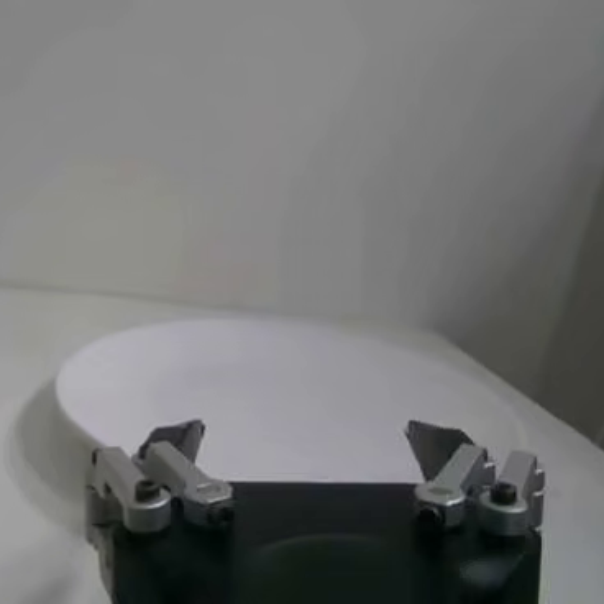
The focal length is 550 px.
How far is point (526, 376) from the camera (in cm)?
81.7
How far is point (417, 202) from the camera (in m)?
0.732
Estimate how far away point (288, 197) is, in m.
0.706
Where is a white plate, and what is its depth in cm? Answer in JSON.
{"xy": [306, 394], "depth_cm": 43.3}
